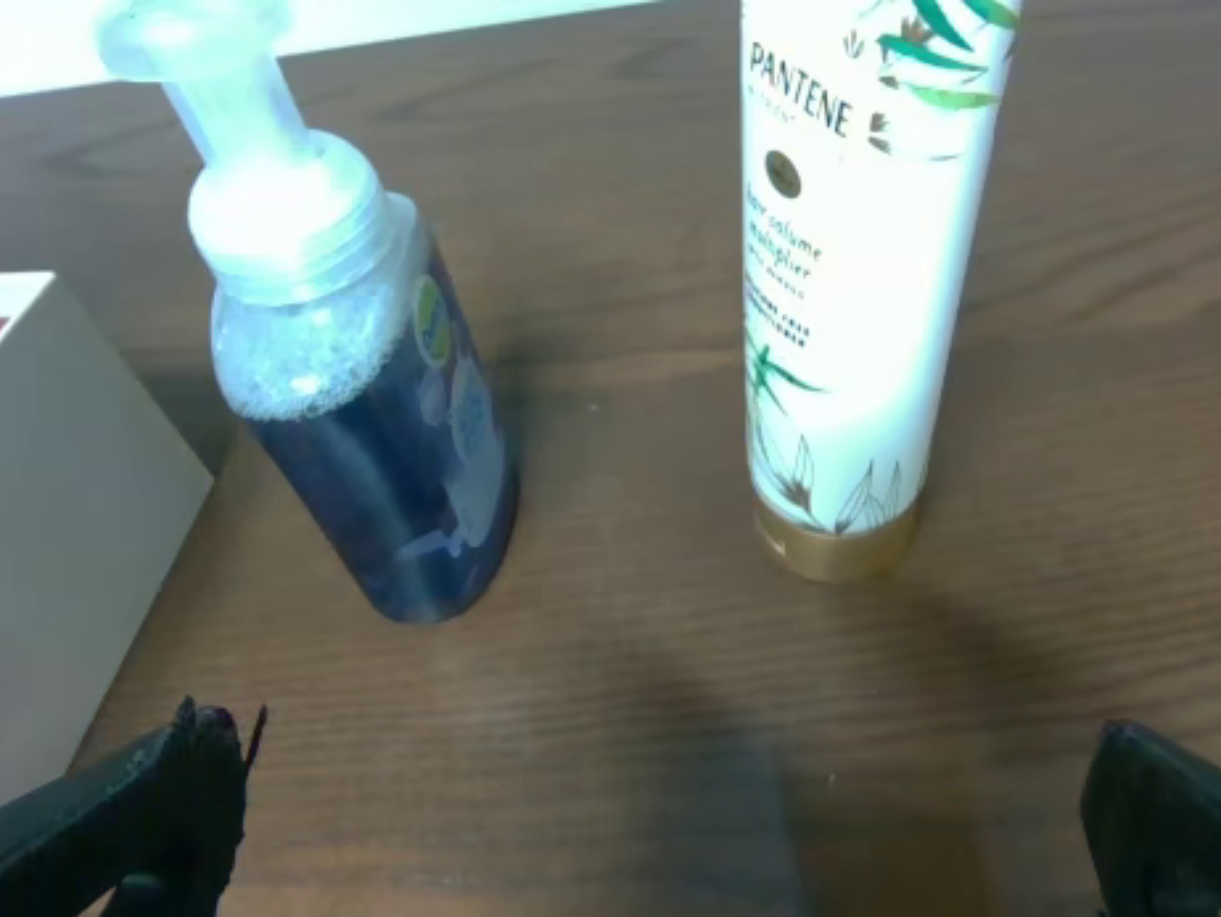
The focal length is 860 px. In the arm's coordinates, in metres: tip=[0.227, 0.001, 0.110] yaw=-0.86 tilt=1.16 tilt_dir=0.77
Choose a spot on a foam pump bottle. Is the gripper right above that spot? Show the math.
Foam pump bottle: pixel (342, 347)
Where the gripper would land: below the picture
Error right in the picture ~ -0.073 m
Error up in the picture ~ 0.109 m
Picture right, in the arm's axes = (cos(yaw), sin(yaw)) = (cos(-0.86), sin(-0.86)) = (0.652, -0.758)
Picture up, in the arm's axes = (-sin(yaw), cos(yaw)) = (0.758, 0.652)
Move = error right * picture right + error up * picture up = -0.073 * (0.652, -0.758) + 0.109 * (0.758, 0.652) = (0.035, 0.126) m
Goal = tip + move = (0.227, 0.001) + (0.035, 0.126) = (0.262, 0.127) m
Distance to move = sqrt(0.035**2 + 0.126**2) = 0.131 m
Lined up (within 0.02 m)? 0.131 >= 0.02, so no
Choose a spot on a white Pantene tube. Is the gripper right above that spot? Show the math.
White Pantene tube: pixel (876, 75)
Where the gripper would land: below the picture
Error right in the picture ~ 0.039 m
Error up in the picture ~ 0.102 m
Picture right, in the arm's axes = (cos(yaw), sin(yaw)) = (cos(-0.86), sin(-0.86)) = (0.652, -0.758)
Picture up, in the arm's axes = (-sin(yaw), cos(yaw)) = (0.758, 0.652)
Move = error right * picture right + error up * picture up = 0.039 * (0.652, -0.758) + 0.102 * (0.758, 0.652) = (0.103, 0.037) m
Goal = tip + move = (0.227, 0.001) + (0.103, 0.037) = (0.330, 0.038) m
Distance to move = sqrt(0.103**2 + 0.037**2) = 0.109 m
Lined up (within 0.02 m)? 0.109 >= 0.02, so no
